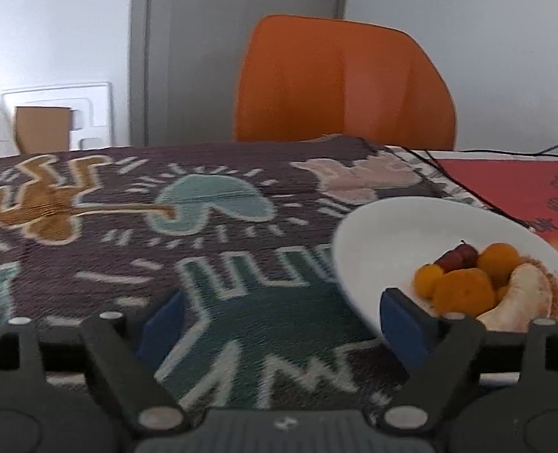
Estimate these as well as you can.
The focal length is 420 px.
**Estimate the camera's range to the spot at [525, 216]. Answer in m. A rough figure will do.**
0.45 m

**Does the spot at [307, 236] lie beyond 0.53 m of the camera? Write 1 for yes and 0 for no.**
0

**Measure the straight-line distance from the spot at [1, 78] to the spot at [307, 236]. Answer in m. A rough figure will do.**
1.55 m

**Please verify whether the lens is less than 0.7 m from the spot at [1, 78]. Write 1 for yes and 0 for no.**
0

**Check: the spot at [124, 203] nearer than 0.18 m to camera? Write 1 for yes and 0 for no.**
0

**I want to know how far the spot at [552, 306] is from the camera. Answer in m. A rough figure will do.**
0.25 m

